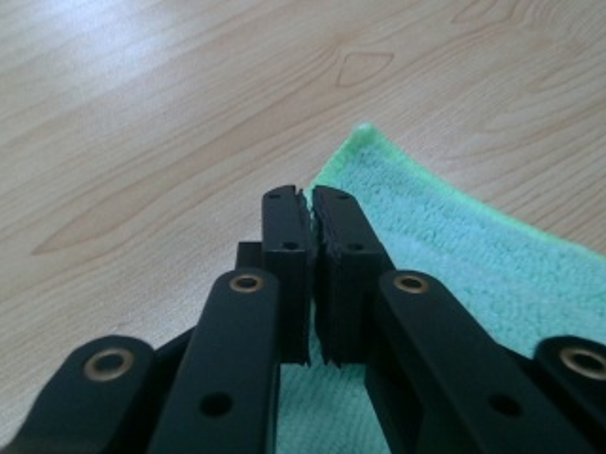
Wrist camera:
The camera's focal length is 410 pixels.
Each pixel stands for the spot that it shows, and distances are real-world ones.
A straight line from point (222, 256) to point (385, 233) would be 5 cm long.
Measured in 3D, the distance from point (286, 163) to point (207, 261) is 5 cm.
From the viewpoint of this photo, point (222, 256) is 13 cm away.
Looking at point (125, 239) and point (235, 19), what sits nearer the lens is point (125, 239).
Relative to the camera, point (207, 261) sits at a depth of 13 cm.
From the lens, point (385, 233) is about 13 cm away.
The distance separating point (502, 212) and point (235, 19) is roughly 14 cm.
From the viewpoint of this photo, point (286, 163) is 15 cm away.
